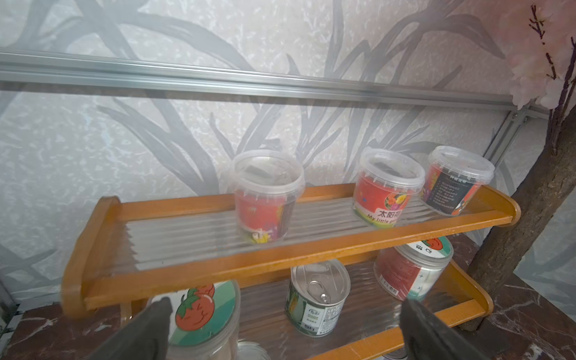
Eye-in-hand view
Input: which one is more distant the spot at column 515, row 215 or the shelf at column 312, row 252
Answer in a sentence.
Output: Of the spot at column 515, row 215 and the shelf at column 312, row 252, the one farther from the camera is the spot at column 515, row 215.
Input: which one is more distant the tomato-lidded jar at column 204, row 315 or the spot at column 39, row 26
Answer in a sentence.
Output: Of the tomato-lidded jar at column 204, row 315 and the spot at column 39, row 26, the one farther from the camera is the spot at column 39, row 26.
Input: which one is more distant the spot at column 549, row 131 or the spot at column 359, row 332
Answer in a sentence.
Output: Of the spot at column 549, row 131 and the spot at column 359, row 332, the one farther from the camera is the spot at column 549, row 131.
Input: which one is more distant the spot at column 464, row 211 or the spot at column 512, row 259
Answer in a sentence.
Output: Of the spot at column 464, row 211 and the spot at column 512, row 259, the one farther from the camera is the spot at column 512, row 259.
Input: What's the distance between the tomato-lidded jar at column 204, row 315 and the spot at column 515, row 215? Answer in a sentence.
Output: distance from the tomato-lidded jar at column 204, row 315 to the spot at column 515, row 215 is roughly 40 cm
